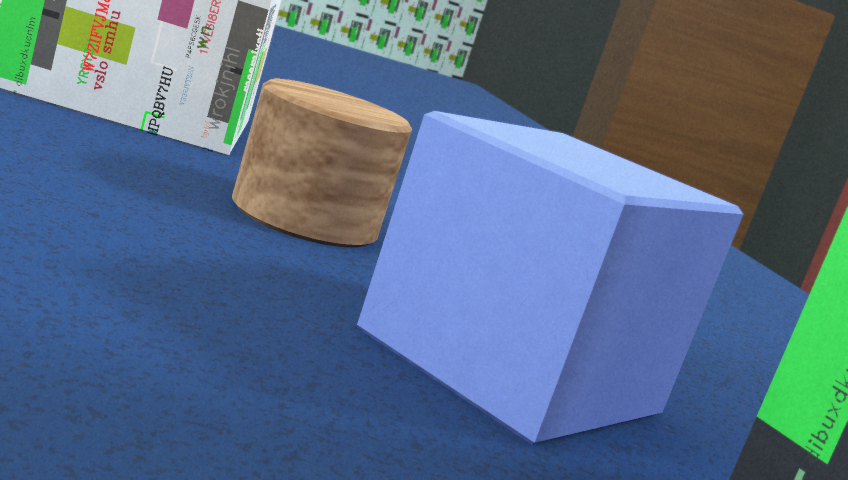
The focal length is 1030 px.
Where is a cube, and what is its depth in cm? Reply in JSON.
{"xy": [544, 275], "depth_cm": 18.9}
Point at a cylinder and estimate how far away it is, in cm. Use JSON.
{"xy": [320, 164], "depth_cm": 26.6}
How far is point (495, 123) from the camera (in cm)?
22.1
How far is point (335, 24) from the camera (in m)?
4.339
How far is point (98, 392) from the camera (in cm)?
15.9
